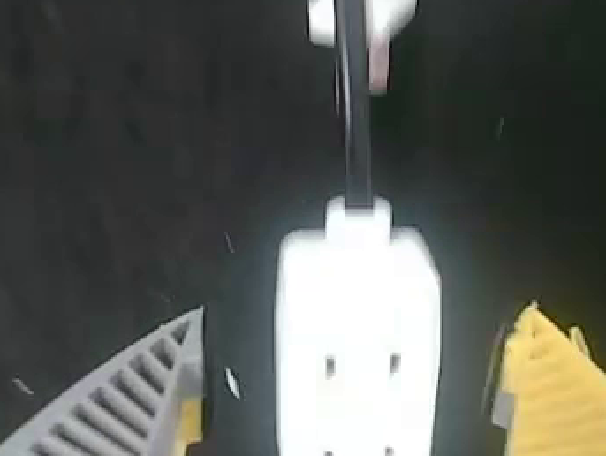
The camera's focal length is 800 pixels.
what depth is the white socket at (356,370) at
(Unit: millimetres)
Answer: 124
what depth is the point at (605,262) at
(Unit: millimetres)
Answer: 178
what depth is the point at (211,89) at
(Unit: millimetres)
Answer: 163
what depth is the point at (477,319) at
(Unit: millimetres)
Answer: 177
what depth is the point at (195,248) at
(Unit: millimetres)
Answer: 168
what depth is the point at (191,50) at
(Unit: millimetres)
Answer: 161
